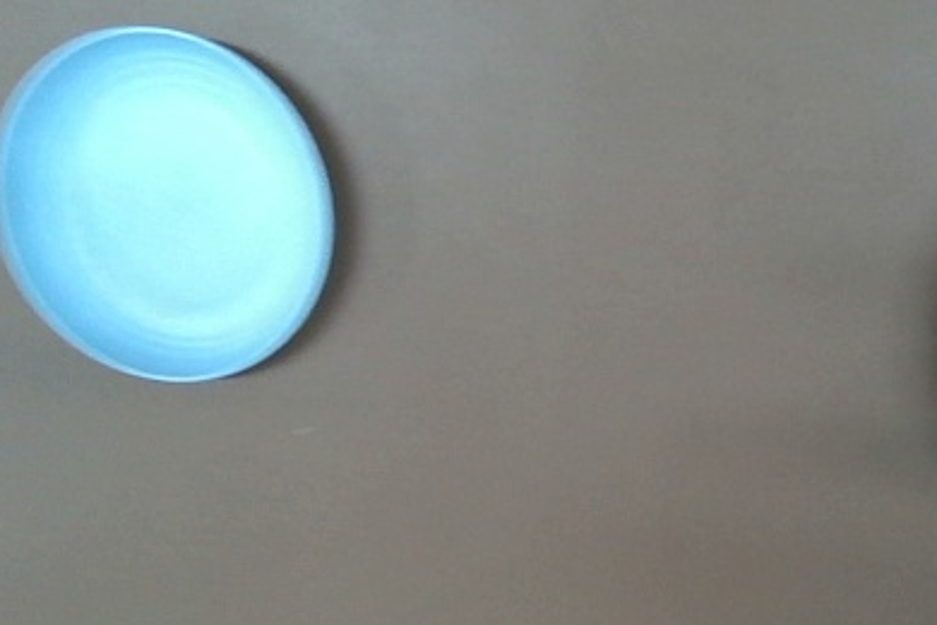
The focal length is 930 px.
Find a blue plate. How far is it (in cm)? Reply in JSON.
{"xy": [159, 179], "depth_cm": 53.8}
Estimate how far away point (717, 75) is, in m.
0.503
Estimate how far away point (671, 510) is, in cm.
57.0
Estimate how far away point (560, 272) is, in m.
0.539
